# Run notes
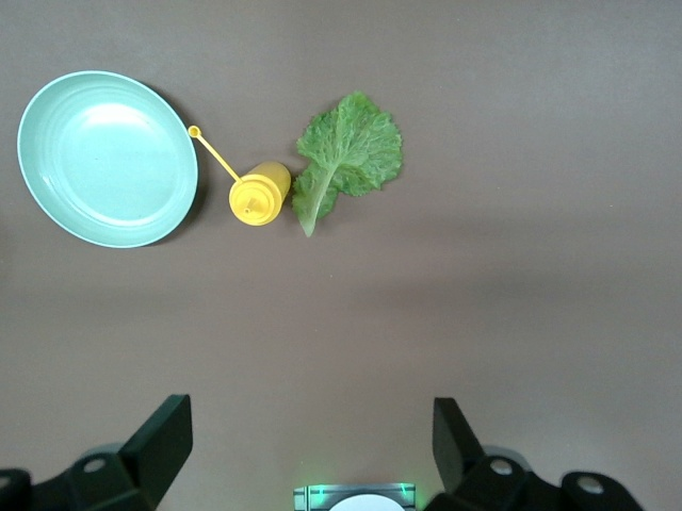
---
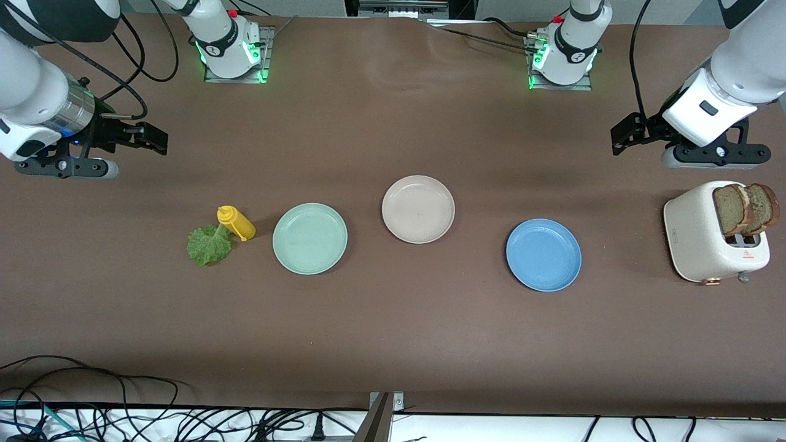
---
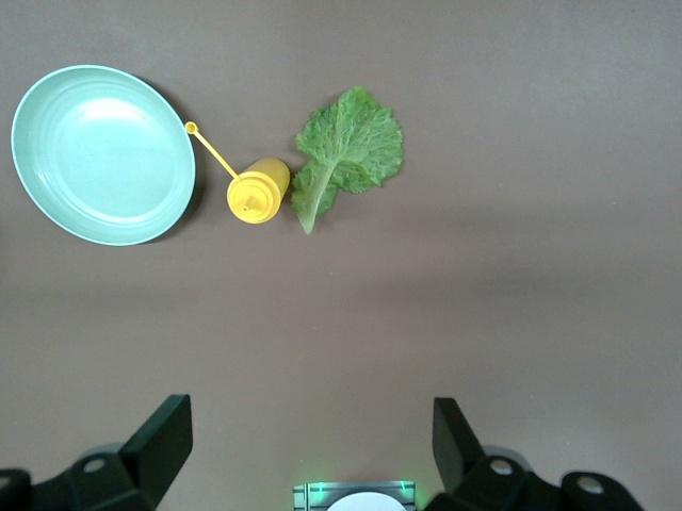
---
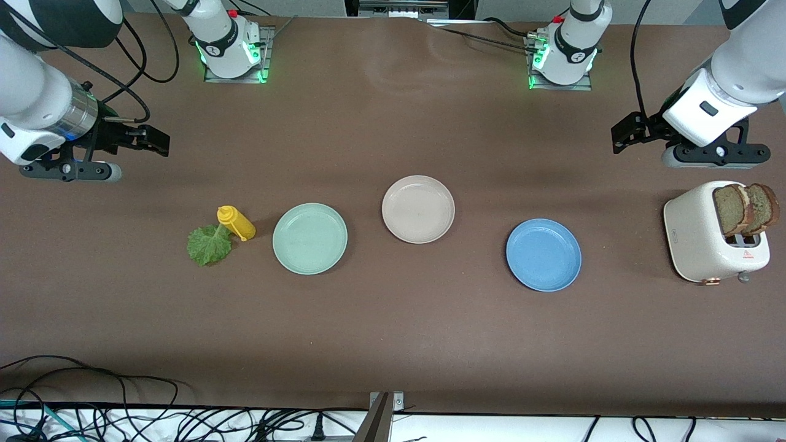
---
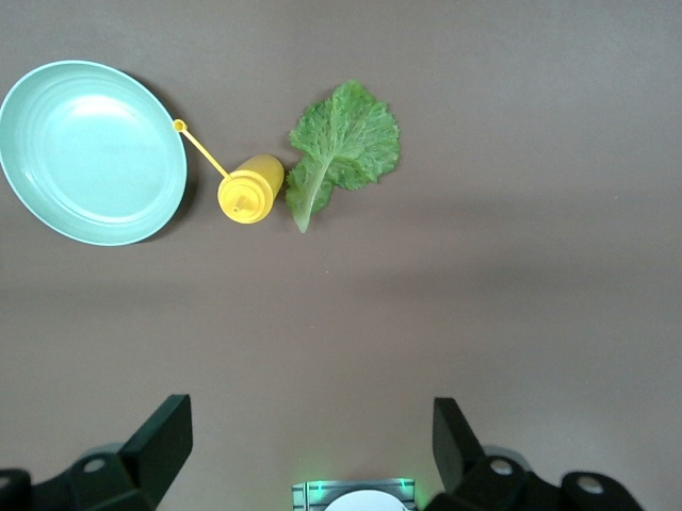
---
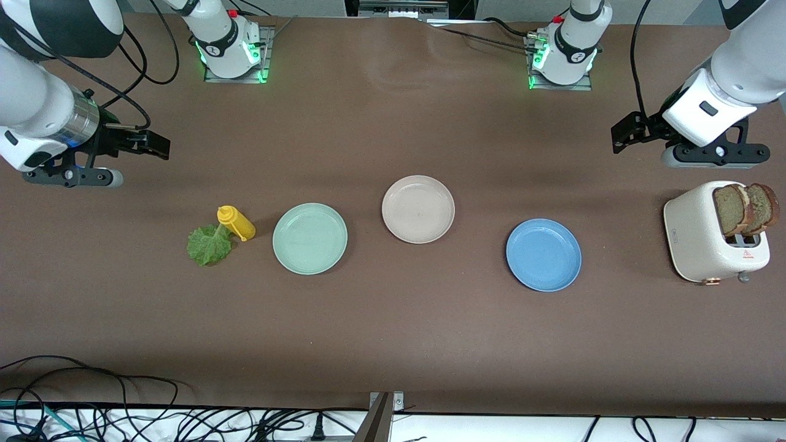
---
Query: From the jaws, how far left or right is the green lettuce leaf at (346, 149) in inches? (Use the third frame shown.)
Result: right: 0.7 inches
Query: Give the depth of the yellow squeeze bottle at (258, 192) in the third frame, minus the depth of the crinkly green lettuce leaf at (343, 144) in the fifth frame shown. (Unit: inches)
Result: -4.2 inches
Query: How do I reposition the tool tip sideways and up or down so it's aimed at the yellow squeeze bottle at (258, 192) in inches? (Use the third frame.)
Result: left: 2.4 inches, then up: 3.7 inches
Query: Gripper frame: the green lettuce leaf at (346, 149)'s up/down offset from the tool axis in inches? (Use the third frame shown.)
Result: up: 5.8 inches
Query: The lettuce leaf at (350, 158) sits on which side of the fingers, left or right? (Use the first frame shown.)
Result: right
